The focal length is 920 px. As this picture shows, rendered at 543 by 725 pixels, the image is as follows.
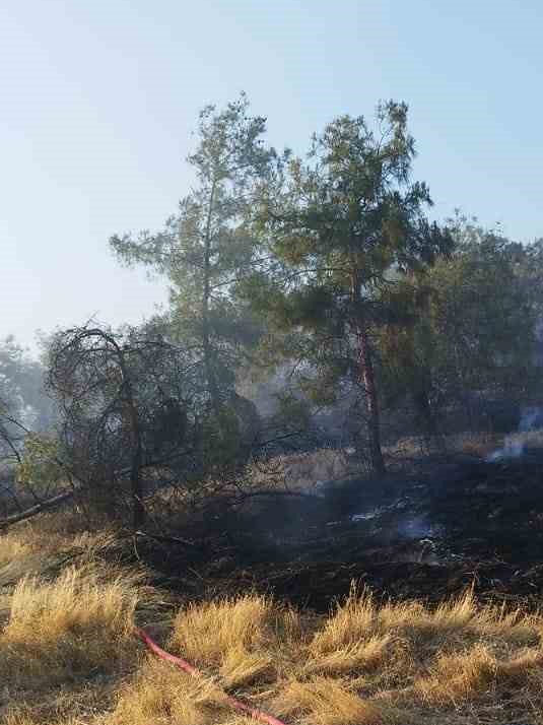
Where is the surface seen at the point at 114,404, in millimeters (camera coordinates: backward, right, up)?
(-14567, -2344, -653)

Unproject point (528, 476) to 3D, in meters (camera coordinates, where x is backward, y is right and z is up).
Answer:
(-18.03, 5.17, -2.31)

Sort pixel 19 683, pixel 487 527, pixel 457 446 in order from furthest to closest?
pixel 457 446, pixel 487 527, pixel 19 683

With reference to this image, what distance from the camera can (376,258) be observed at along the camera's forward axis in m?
21.8

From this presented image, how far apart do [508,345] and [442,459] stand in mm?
6745

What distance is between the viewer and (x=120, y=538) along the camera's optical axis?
573 inches

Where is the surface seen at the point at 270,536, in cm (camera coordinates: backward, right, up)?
(-1547, 1, -291)

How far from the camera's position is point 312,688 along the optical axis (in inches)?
231

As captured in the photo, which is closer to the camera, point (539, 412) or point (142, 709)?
point (142, 709)

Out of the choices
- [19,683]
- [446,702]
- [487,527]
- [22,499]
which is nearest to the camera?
[446,702]

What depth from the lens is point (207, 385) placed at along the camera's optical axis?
2605cm

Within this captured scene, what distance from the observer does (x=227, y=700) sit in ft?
20.0

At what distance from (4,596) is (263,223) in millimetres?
13194

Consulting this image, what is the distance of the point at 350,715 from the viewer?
5.30 meters

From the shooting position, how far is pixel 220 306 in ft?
105

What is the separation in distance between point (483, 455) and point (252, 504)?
6925 mm

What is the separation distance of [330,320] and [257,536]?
755 centimetres

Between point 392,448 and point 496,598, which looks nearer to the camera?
point 496,598

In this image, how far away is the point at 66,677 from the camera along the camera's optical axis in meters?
7.73

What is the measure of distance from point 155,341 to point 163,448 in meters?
1.78

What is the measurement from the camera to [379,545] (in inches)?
519

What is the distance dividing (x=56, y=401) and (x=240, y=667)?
31.6 feet

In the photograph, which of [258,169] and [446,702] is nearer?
[446,702]
